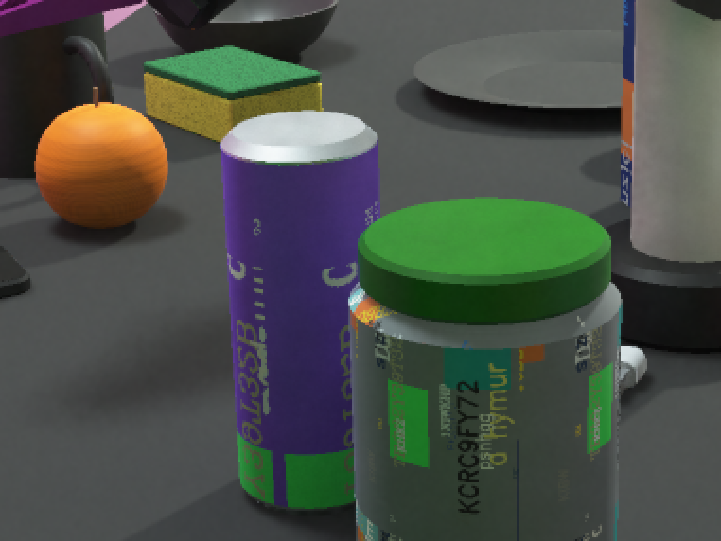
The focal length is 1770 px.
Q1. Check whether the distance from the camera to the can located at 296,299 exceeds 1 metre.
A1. no

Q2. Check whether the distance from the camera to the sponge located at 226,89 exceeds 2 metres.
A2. no

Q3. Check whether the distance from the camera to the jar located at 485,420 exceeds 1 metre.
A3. no

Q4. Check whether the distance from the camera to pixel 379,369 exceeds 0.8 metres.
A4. no

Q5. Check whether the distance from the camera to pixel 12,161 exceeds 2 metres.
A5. no

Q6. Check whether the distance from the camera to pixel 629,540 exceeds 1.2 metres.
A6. no

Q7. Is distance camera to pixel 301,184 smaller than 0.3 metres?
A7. no

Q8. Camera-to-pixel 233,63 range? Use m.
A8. around 1.12 metres

